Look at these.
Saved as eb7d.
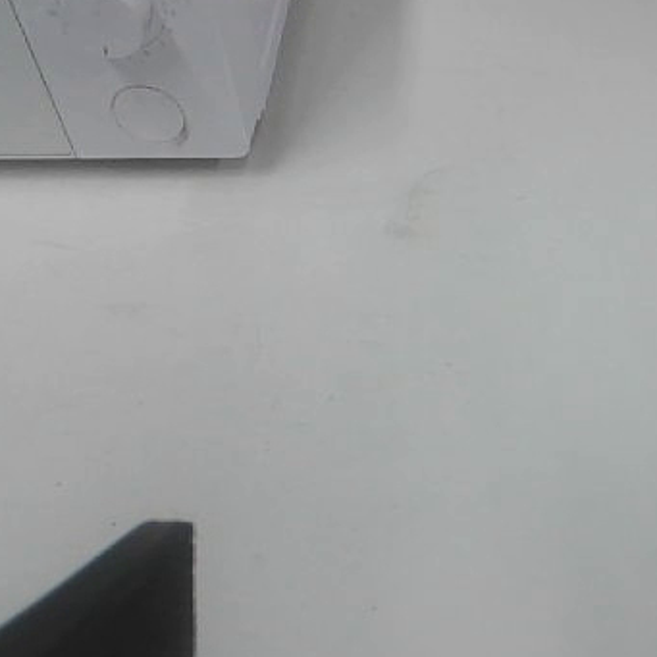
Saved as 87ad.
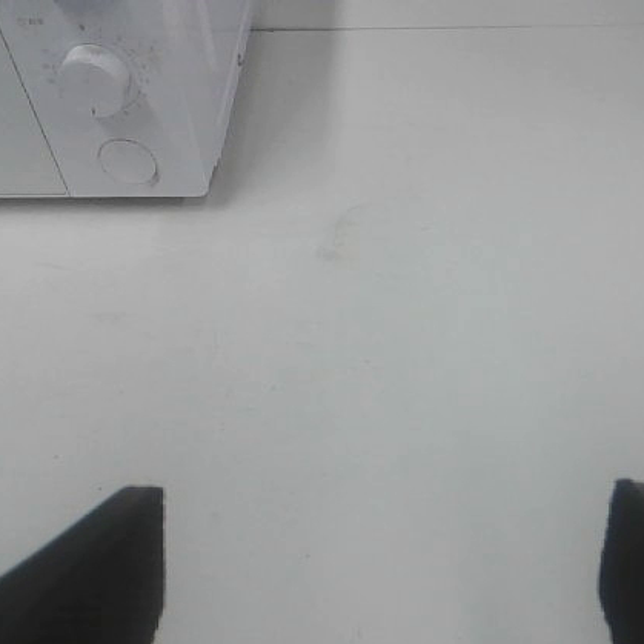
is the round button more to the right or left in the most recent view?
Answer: Left
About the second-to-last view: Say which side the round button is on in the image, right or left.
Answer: Left
